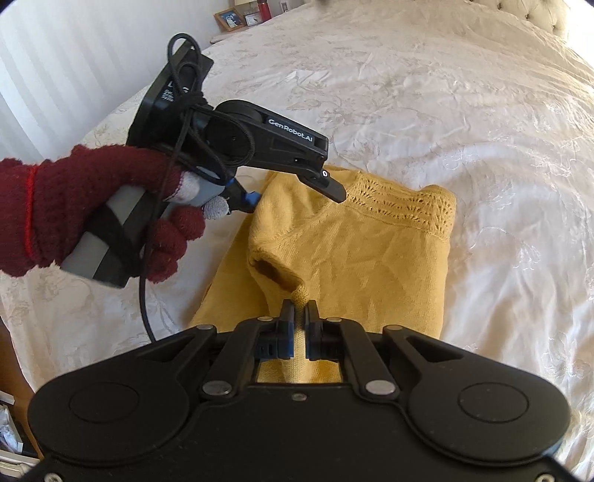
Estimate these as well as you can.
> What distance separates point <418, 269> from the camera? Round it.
approx. 21cm
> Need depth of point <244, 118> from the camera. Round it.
approx. 16cm
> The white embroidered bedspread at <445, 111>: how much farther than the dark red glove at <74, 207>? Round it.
approx. 25cm
